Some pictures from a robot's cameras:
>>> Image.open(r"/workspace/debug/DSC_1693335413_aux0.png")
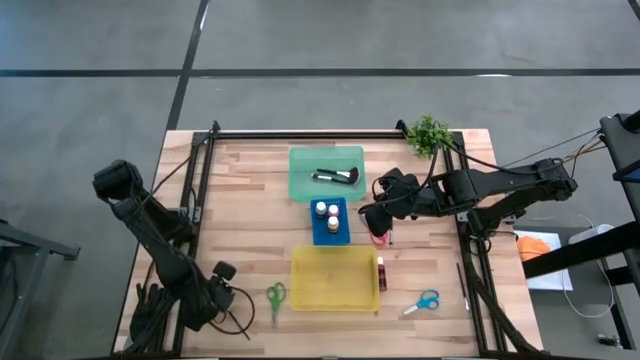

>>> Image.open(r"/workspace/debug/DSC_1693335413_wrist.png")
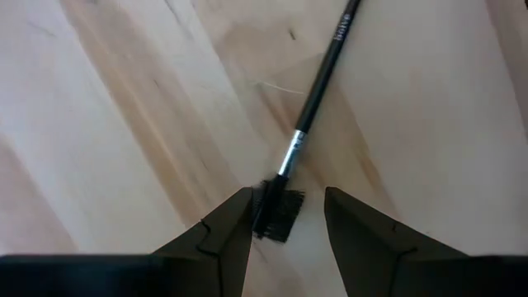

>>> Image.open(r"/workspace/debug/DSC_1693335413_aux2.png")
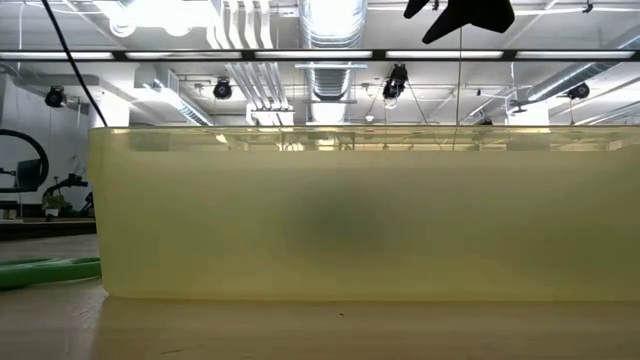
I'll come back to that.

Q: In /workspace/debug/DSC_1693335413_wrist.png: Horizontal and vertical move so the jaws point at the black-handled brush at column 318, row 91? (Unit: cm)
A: right: 1.3 cm, up: 4.0 cm
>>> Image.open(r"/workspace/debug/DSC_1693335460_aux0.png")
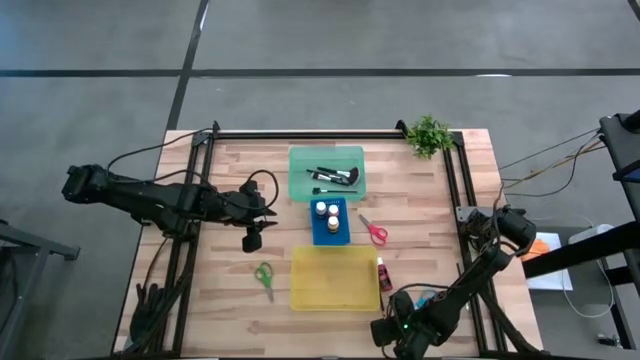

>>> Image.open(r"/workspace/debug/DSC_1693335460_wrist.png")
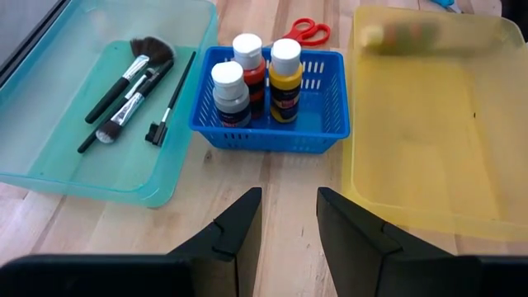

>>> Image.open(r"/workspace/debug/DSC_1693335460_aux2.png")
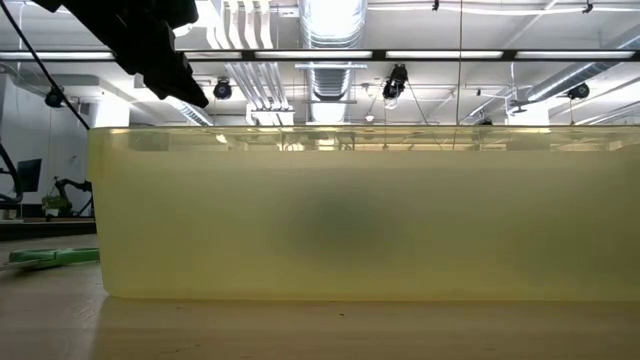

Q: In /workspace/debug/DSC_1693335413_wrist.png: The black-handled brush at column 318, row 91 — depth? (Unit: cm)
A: approximately 11.8 cm
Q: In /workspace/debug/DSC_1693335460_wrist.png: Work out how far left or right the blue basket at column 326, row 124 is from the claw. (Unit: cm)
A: right: 5.8 cm
